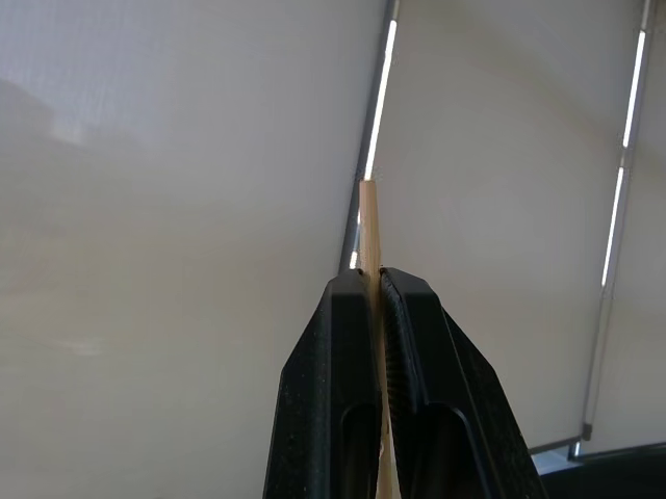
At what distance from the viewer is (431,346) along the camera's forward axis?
2.65 inches

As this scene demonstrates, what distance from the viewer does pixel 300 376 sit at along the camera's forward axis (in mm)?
65

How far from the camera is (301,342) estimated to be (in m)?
0.072

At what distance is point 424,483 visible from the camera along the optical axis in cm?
6.4

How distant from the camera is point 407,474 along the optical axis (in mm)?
67

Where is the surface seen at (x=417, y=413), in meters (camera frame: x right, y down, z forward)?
(0.012, 0.025, 0.061)

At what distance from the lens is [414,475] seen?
0.065 meters

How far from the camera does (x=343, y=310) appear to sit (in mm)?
74

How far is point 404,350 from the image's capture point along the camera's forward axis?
0.226ft

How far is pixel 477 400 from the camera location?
62 mm

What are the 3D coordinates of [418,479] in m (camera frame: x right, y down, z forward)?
(0.013, 0.037, 0.065)
